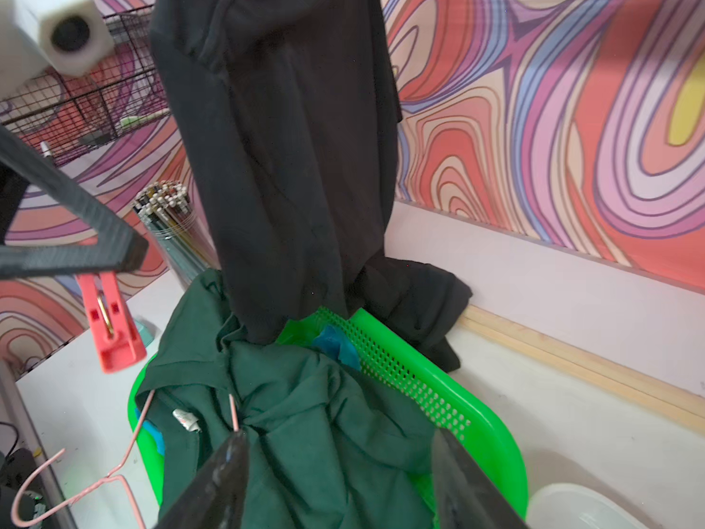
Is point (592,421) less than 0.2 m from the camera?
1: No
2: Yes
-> 1: No
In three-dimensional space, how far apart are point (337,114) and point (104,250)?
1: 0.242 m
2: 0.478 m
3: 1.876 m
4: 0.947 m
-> 1: 0.242 m
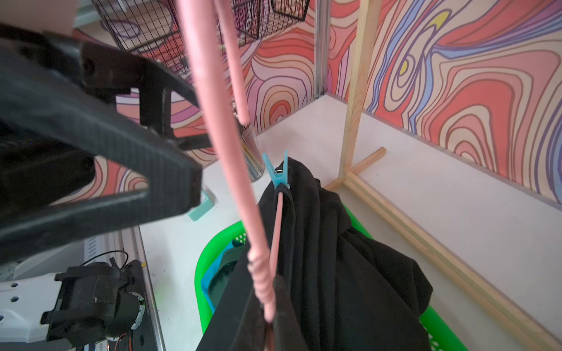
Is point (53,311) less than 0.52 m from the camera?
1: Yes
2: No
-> 1: Yes
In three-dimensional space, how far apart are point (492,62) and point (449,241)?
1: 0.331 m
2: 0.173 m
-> 1: 0.331 m
